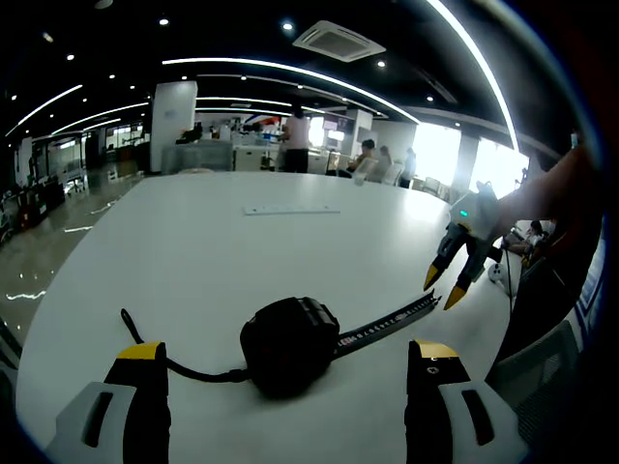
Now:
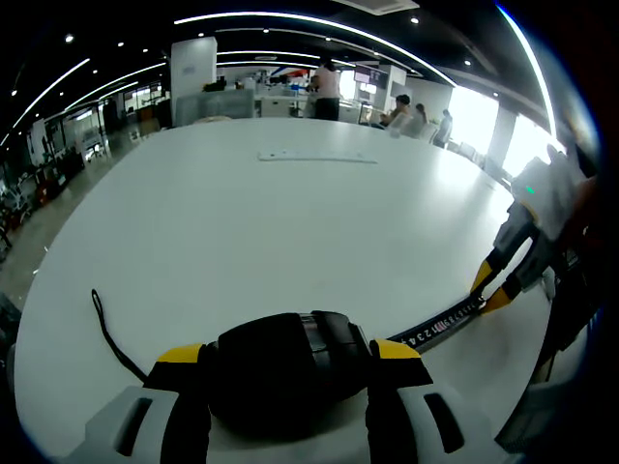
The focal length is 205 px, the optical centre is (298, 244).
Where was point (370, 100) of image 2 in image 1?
[338, 146]
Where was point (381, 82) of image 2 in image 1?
[348, 128]
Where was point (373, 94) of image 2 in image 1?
[341, 140]
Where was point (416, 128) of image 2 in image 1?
[381, 170]
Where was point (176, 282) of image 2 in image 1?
[196, 307]
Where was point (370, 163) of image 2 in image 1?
[336, 213]
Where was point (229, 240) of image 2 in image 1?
[232, 277]
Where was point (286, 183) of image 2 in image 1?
[269, 234]
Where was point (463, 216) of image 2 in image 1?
[418, 247]
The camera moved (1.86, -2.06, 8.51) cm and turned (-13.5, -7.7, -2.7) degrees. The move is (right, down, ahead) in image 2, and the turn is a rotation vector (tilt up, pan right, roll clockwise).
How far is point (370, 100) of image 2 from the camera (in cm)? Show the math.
In image 1: (338, 146)
Lens distortion: too large to triangulate
Estimated depth: about 276.2 cm
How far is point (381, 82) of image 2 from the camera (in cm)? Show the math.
In image 1: (348, 128)
Lens distortion: too large to triangulate
Estimated depth: about 250.9 cm
